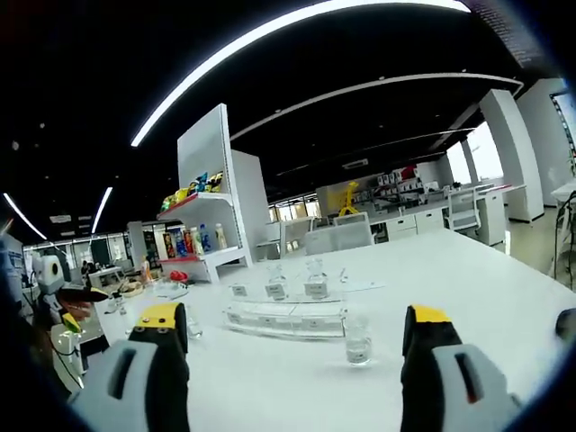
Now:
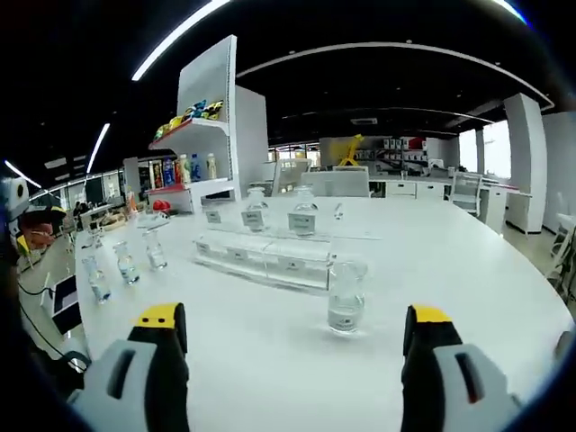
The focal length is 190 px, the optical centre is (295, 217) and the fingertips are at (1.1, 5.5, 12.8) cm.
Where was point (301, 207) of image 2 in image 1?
[313, 278]
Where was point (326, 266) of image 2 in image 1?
[340, 319]
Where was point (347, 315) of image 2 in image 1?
[360, 351]
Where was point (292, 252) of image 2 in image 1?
[312, 313]
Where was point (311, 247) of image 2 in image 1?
[327, 307]
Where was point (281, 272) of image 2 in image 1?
[305, 329]
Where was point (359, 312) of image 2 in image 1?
[369, 348]
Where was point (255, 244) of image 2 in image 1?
[280, 310]
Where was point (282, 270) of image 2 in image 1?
[305, 328]
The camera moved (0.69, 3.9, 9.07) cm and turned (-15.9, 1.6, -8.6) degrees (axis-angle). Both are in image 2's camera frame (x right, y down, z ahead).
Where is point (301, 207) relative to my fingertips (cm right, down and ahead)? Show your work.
Same point in image 1: (313, 278)
Lens distortion: too large to triangulate
Depth by eye: about 34.7 cm
Right of the camera = (x - centre x) * depth / focal length = (301 - 295) * 34.7 / 190 = 1.1 cm
Down from the camera = (y - centre y) * depth / focal length = (207 - 217) * 34.7 / 190 = -1.8 cm
From the fingertips = (right, down, depth) - fingertips = (1.1, -1.8, 34.7) - (1.1, 5.5, 12.8) = (0.0, -7.3, 21.9) cm
Between the fingers? no
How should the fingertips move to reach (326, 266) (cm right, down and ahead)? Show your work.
Same point in image 1: (340, 319)
Lens distortion: too large to triangulate
Depth by eye: about 29.8 cm
Right of the camera: about 4.9 cm
Down from the camera: about 8.0 cm
From the fingertips = (right, down, depth) - fingertips = (4.9, 8.0, 29.8) - (1.1, 5.5, 12.8) = (3.8, 2.5, 17.0) cm
Between the fingers? no
